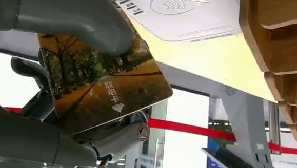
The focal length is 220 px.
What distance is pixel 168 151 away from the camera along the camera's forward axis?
346.3 cm

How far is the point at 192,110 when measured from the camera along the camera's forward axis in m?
3.876

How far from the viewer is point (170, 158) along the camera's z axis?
136.31 inches

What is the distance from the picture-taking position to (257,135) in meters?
1.380

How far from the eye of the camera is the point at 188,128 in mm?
1278

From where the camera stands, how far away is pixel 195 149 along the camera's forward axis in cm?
379.7

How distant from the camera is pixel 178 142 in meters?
3.597

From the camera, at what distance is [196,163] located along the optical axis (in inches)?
148.17
